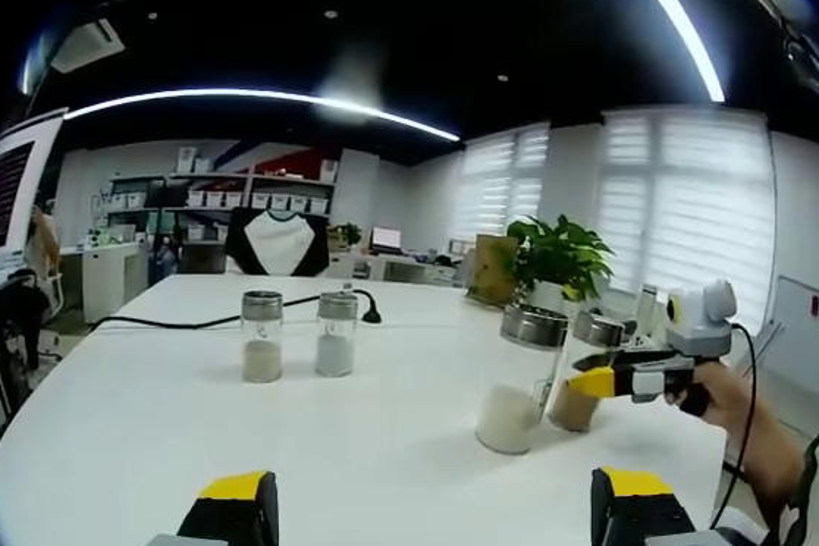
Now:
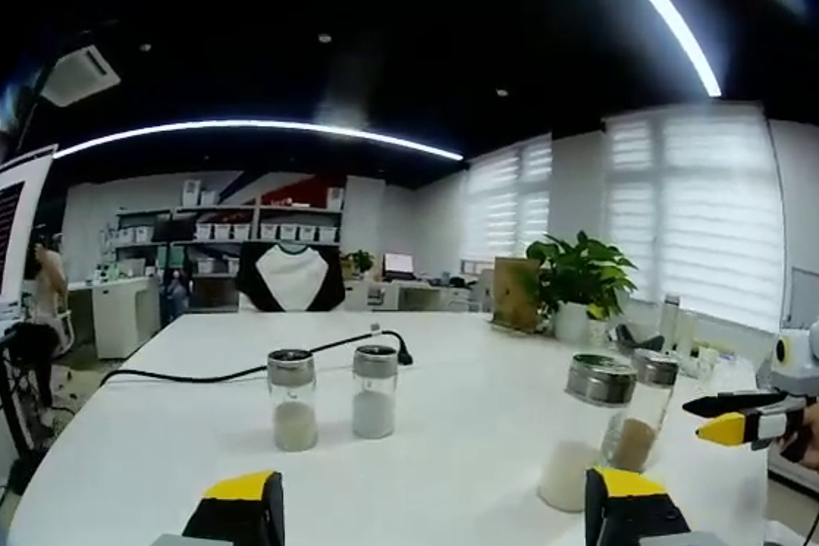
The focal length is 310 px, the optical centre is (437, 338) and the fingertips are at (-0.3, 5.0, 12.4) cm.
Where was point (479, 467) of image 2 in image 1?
[425, 407]
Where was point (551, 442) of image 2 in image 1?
[488, 386]
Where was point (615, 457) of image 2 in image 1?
[556, 412]
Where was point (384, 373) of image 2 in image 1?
[345, 315]
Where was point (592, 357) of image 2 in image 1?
[528, 307]
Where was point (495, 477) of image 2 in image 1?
[438, 416]
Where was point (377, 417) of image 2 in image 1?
[338, 357]
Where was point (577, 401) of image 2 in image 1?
[509, 343]
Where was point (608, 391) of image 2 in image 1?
[538, 333]
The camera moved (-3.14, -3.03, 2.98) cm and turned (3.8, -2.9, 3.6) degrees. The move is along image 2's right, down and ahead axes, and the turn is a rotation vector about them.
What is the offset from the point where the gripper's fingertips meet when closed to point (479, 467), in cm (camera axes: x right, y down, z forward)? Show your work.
Match in image 1: (425, 407)
Lens distortion: too large to triangulate
Depth by eye ≈ 27.1 cm
Right of the camera ≈ 3.9 cm
Down from the camera ≈ 12.1 cm
From the fingertips = (right, down, depth) − fingertips = (3.9, 12.1, 27.1) − (-0.3, 5.0, 12.4) = (4.2, 7.1, 14.7) cm
Between the fingers? no
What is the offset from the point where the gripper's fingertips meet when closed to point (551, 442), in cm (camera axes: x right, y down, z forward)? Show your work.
Match in image 1: (488, 386)
Lens distortion: too large to triangulate
Depth by eye ≈ 32.2 cm
Right of the camera ≈ 13.0 cm
Down from the camera ≈ 11.8 cm
From the fingertips = (right, down, depth) − fingertips = (13.0, 11.8, 32.2) − (-0.3, 5.0, 12.4) = (13.3, 6.8, 19.8) cm
Between the fingers? no
